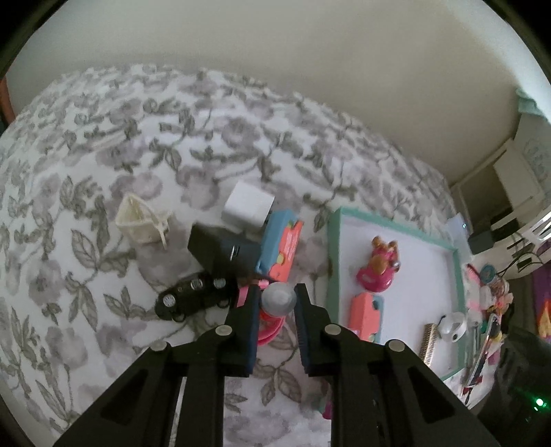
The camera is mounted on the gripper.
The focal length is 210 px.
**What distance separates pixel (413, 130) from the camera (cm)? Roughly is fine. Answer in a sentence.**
From where the picture was taken, pixel (413, 130) is about 41 cm away.

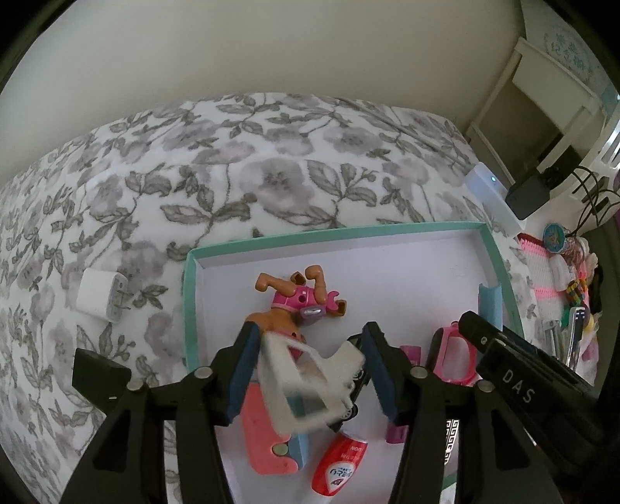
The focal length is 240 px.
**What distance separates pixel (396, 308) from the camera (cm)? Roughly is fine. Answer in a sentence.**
From where the picture was taken, pixel (396, 308) is about 19 cm away.

